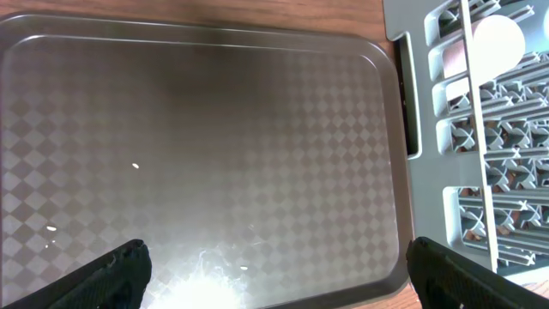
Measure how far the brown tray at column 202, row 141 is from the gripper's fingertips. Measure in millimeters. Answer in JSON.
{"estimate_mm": 199}
